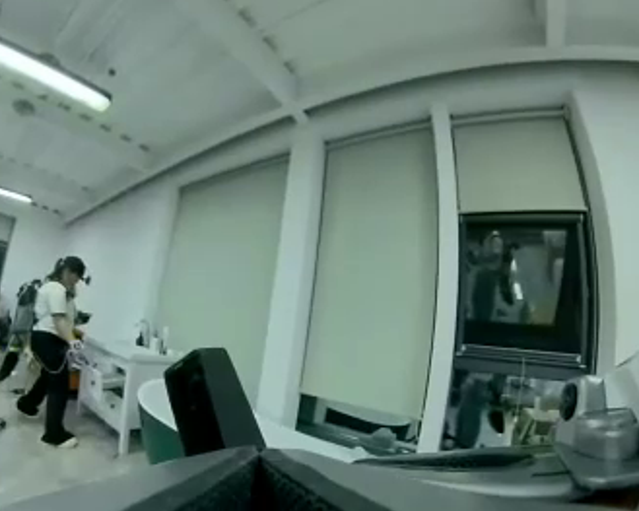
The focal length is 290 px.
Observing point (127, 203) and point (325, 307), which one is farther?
point (127, 203)

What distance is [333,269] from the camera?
1.984 m

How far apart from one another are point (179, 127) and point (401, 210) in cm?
218.2

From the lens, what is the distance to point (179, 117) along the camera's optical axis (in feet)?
8.012

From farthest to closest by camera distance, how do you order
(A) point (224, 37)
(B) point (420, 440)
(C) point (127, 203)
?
(C) point (127, 203) > (A) point (224, 37) > (B) point (420, 440)

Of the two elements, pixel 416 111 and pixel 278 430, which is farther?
pixel 416 111

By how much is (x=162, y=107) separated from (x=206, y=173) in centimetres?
79.0

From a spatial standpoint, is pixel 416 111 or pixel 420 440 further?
pixel 416 111

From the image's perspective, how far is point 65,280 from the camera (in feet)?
5.414

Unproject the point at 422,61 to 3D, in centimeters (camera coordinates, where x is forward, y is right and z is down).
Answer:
(174.2, 67.9, -122.5)

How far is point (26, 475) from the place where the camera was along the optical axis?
824 millimetres

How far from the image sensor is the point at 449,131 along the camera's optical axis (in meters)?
1.752

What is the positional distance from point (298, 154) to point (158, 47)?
1286mm

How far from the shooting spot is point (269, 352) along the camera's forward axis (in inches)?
70.68

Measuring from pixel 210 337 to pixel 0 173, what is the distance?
397.4 cm

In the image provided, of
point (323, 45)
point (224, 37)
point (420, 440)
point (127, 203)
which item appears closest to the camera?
point (420, 440)

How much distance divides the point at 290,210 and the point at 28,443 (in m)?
2.530

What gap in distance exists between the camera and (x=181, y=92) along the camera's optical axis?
2.147m

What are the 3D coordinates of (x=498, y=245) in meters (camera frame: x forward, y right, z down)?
(1.670, 1.046, -0.080)

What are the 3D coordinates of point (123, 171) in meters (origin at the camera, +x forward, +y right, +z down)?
(3.305, -2.504, -1.199)

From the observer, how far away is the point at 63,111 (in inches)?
79.34

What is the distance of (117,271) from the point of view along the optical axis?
302.1 cm

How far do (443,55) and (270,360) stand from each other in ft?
7.258
